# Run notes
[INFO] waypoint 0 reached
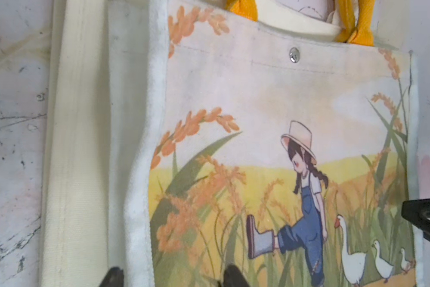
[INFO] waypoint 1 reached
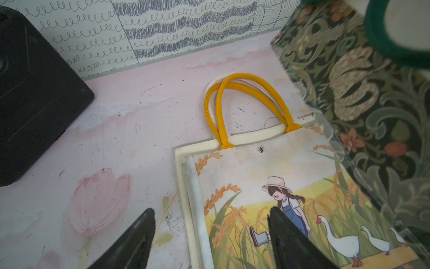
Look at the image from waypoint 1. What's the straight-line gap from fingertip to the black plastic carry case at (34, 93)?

38.8 centimeters.

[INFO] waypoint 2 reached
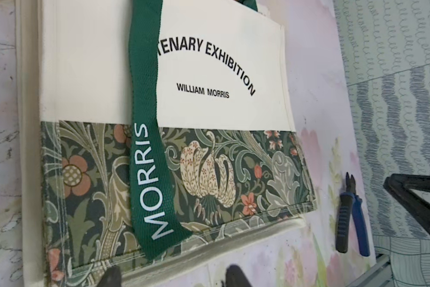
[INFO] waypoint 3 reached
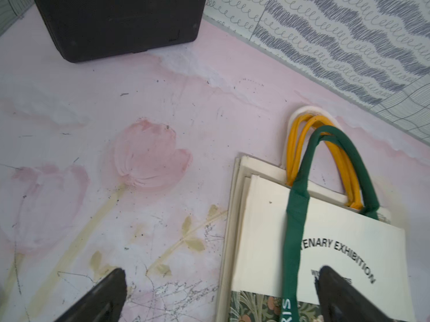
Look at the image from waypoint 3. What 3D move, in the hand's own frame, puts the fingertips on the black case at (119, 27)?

Left by 14.7 centimeters, up by 13.1 centimeters, forward by 27.4 centimeters.

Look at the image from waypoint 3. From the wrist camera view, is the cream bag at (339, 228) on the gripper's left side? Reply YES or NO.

NO.

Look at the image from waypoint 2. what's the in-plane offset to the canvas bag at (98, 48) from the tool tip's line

Left by 5.9 centimeters, up by 3.2 centimeters.

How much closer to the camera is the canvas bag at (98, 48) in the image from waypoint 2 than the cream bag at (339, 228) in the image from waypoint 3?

10.8 centimeters.

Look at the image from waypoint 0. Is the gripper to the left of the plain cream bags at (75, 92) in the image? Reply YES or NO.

NO.

